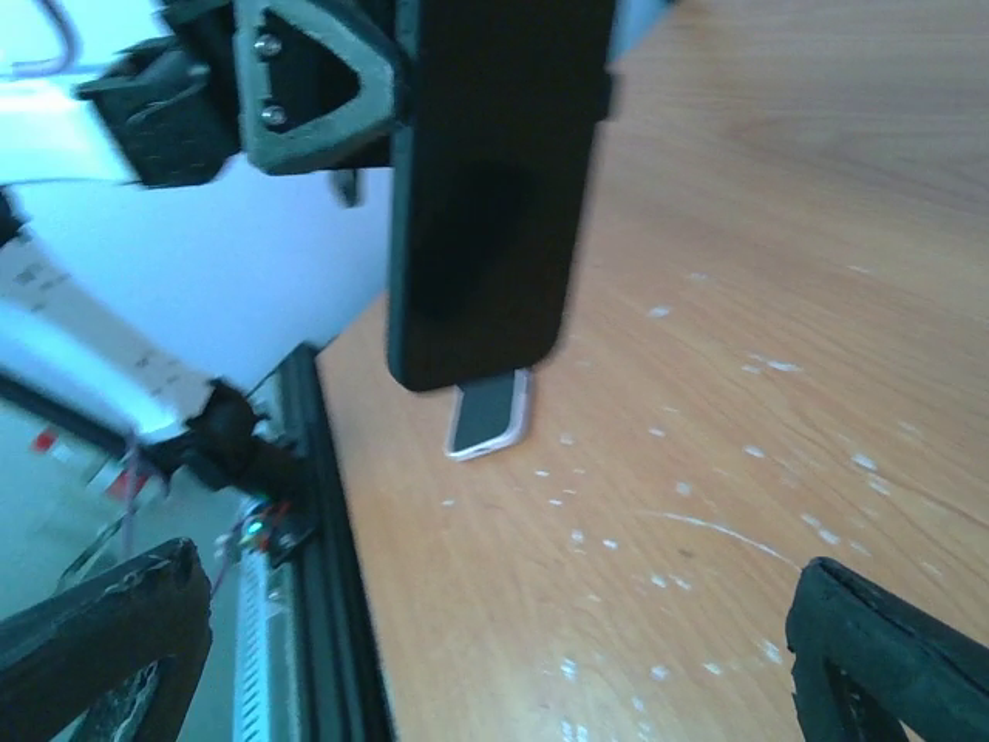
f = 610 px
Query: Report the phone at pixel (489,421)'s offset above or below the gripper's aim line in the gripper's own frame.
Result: Down by 19.5 centimeters
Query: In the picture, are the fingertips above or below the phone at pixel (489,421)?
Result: Below
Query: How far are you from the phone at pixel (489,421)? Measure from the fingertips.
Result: Around 40.0 centimeters
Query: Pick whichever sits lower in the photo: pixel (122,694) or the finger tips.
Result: Pixel (122,694)
